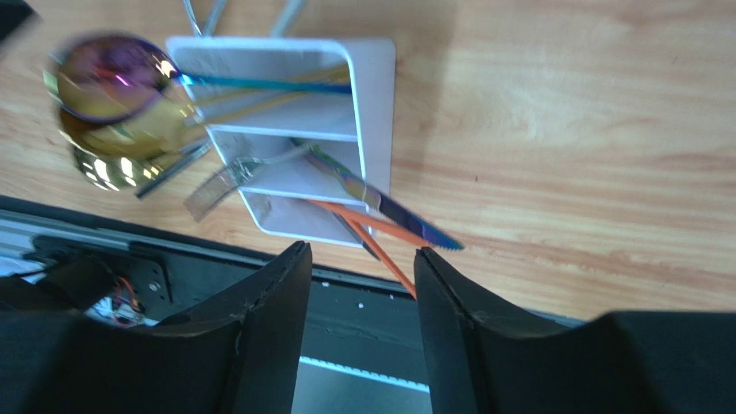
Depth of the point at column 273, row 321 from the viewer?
8.9 cm
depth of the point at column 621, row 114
26.5 cm
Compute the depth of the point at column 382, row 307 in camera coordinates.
39.6 cm
